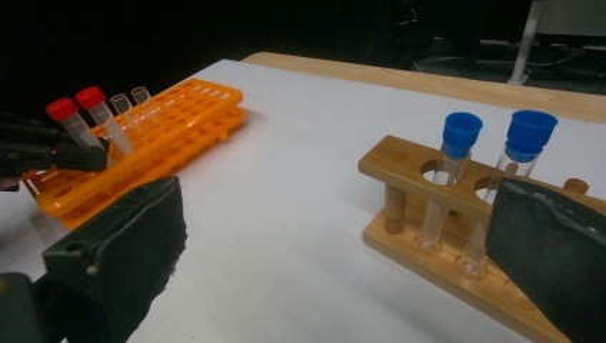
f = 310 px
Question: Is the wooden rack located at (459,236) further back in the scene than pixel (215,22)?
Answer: no

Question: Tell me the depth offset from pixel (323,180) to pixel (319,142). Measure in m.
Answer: approximately 0.051 meters

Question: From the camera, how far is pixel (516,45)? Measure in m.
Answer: approximately 1.801 meters

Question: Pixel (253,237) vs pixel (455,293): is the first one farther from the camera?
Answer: yes

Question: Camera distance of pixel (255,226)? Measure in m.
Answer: approximately 0.283 meters

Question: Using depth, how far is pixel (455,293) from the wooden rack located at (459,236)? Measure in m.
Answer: approximately 0.039 meters

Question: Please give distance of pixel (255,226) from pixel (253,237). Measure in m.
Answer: approximately 0.013 meters

